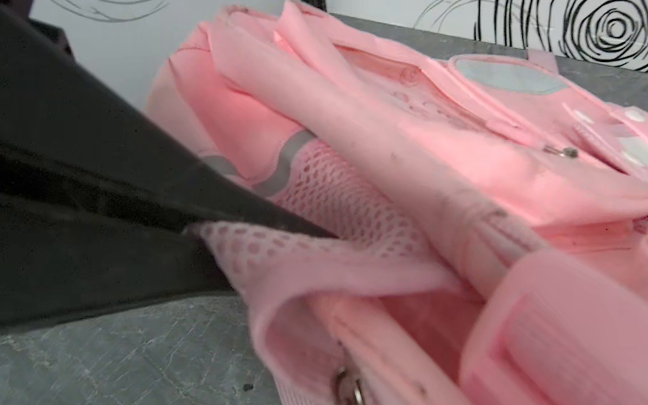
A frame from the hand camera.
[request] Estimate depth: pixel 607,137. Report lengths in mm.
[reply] ~269 millimeters
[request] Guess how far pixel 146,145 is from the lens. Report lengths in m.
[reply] ~0.077 meters
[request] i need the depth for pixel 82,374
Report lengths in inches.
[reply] ~11.6 inches
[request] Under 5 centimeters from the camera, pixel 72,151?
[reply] nope
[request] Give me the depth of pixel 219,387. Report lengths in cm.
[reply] ~27.1 centimeters
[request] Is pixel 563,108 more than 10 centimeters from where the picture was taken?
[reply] yep
